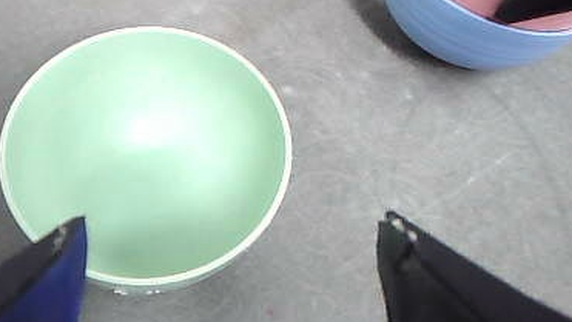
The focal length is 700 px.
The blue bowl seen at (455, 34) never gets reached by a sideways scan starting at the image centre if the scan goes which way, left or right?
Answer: left
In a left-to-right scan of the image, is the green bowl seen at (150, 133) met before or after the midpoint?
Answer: before
